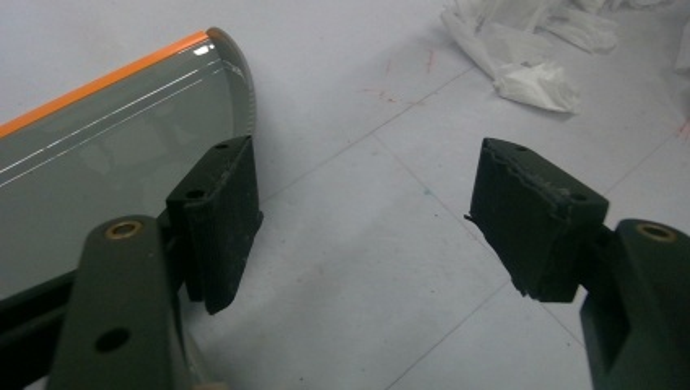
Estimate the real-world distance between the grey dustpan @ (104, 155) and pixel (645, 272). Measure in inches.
8.5 inches.
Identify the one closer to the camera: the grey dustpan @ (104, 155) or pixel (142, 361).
Pixel (142, 361).
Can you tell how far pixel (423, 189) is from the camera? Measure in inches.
6.4 inches.
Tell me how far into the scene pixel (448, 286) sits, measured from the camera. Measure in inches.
5.6 inches.
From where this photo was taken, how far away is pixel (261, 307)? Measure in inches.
5.6 inches.
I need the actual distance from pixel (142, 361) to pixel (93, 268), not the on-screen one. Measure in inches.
1.0 inches.
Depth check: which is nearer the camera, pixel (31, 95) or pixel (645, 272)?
Pixel (645, 272).
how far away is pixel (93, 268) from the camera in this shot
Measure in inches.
2.6 inches.
